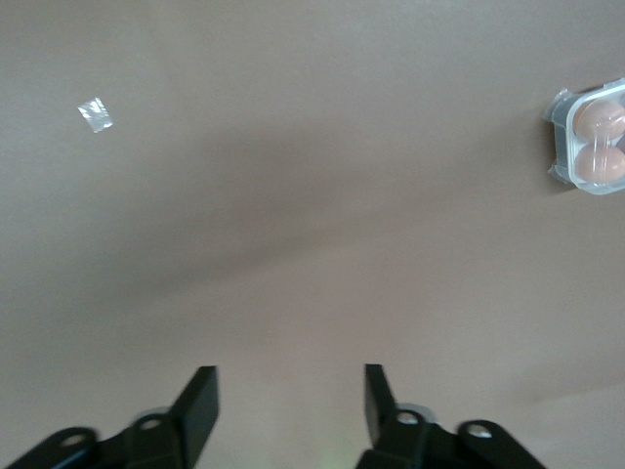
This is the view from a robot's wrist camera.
| the egg at (600, 165) forward distance from tips along the tool axis | 0.232 metres |
| lateral and vertical fingertip move to the egg at (600, 165) | 0.302 metres to the right / 0.117 metres up |
